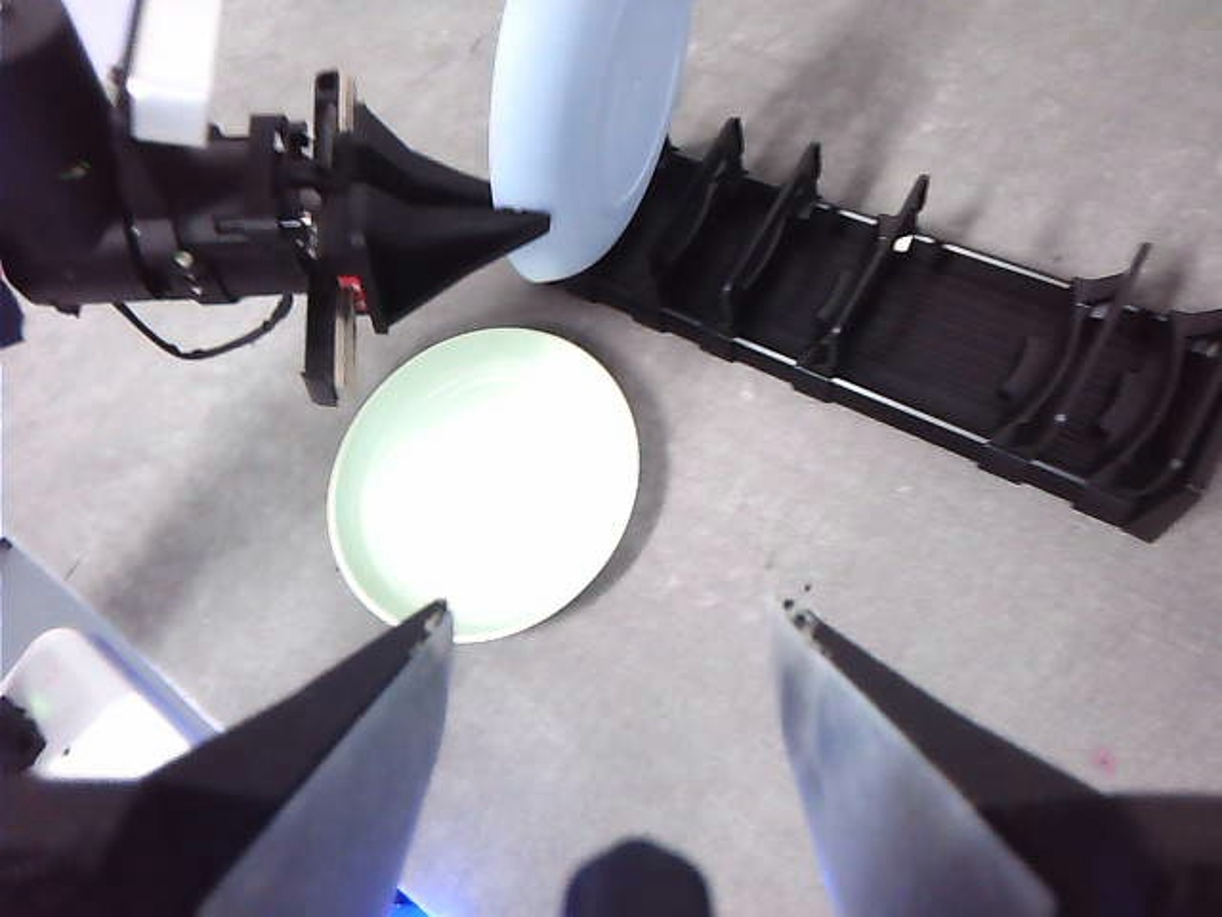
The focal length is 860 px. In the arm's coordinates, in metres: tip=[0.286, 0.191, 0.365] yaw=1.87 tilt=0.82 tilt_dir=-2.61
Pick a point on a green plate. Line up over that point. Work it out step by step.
Green plate: at (485, 472)
Spot straight below the gripper: (776, 776)
Error right in the image ≈ -0.172 m
Error up in the image ≈ 0.182 m
Image right, in the arm's axes = (cos(yaw), sin(yaw)) = (cos(1.87), sin(1.87)) = (-0.295, 0.956)
Image up, in the arm's axes = (-sin(yaw), cos(yaw)) = (-0.956, -0.295)
Move = error right · image right + error up · image up = -0.172 · (-0.295, 0.956) + 0.182 · (-0.956, -0.295) = (-0.123, -0.218) m
Goal = tip + move = (0.286, 0.191) + (-0.123, -0.218) = (0.163, -0.027) m
Length of the move = √((-0.123)² + (-0.218)²) = 0.250 m
Lined up to begin with (within 0.02 m)? 0.250 ≥ 0.02, so no
